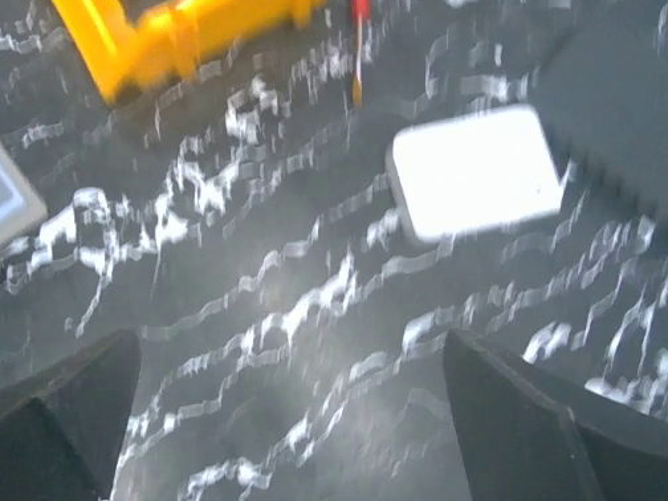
How far in front of the tool tip does the small screwdriver near (361, 29) sit along the tool axis, ignoring sideways offset? Answer in cm.
~30.1 centimetres
Which way, and how far, should the hand shift sideways to be centered on the small screwdriver near (361, 29)? Answer in cm.
5.0 centimetres to the right
